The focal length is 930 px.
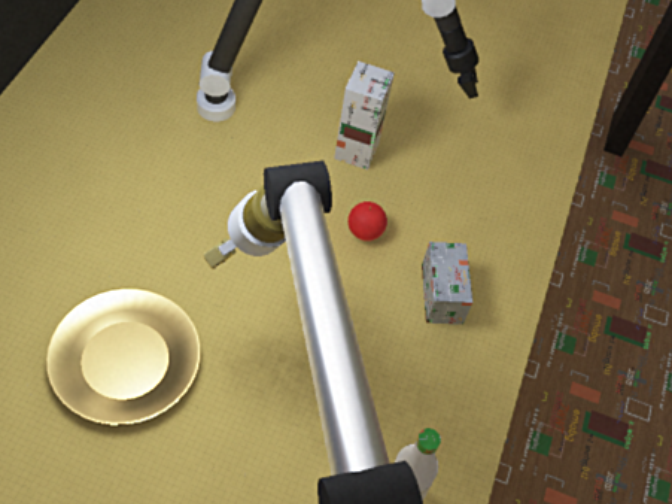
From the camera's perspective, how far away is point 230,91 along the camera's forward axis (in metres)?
1.784

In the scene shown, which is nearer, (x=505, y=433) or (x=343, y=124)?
(x=505, y=433)

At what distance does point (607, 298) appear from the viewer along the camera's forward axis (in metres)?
2.454

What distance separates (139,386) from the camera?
1.465 m

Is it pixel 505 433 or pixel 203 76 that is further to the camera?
pixel 203 76

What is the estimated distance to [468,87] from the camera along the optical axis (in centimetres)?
170.2

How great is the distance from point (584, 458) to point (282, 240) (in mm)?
1248

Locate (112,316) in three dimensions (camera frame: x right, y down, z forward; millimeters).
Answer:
(-365, 106, 1523)

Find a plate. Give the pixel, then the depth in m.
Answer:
(122,357), 1.490 m

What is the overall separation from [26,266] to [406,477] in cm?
101.0

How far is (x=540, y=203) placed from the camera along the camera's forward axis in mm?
1757

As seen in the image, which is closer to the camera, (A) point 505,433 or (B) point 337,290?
(B) point 337,290

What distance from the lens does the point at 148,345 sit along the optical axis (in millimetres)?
1506

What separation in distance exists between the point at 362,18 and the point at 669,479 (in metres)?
1.280

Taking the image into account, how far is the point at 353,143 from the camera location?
171.1 cm

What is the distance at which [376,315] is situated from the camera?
5.201ft

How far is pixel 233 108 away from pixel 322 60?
0.243 metres

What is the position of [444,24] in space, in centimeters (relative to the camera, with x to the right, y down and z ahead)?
(19.2, -40.0, 162.2)

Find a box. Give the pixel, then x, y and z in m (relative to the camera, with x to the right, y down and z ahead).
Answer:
(362, 115), at (0.048, -0.242, 1.642)
